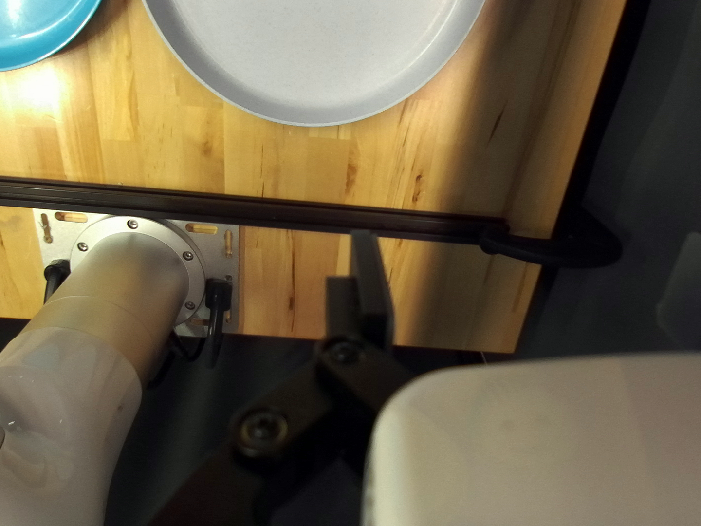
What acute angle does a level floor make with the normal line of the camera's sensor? Approx. 61°
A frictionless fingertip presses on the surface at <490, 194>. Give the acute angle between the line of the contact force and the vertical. Approx. 0°
